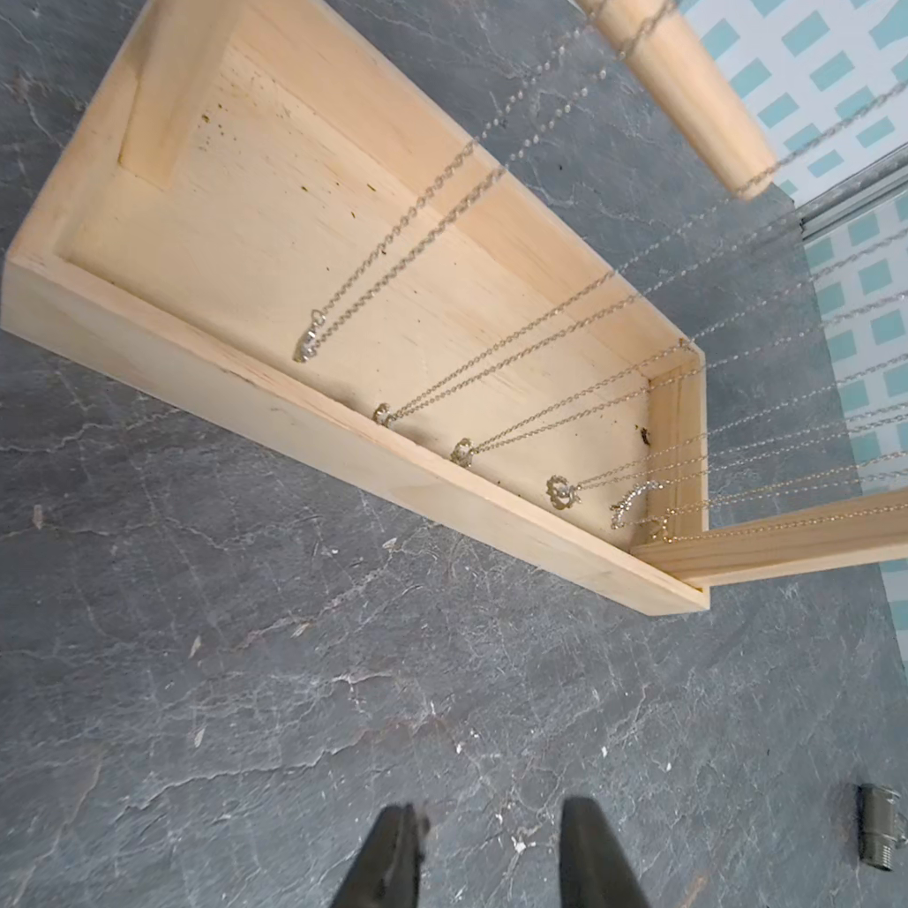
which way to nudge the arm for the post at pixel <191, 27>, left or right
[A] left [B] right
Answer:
A
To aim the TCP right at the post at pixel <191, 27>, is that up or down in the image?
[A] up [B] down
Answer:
A
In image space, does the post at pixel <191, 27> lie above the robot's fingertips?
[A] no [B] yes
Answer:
B
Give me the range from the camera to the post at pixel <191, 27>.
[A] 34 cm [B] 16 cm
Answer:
B
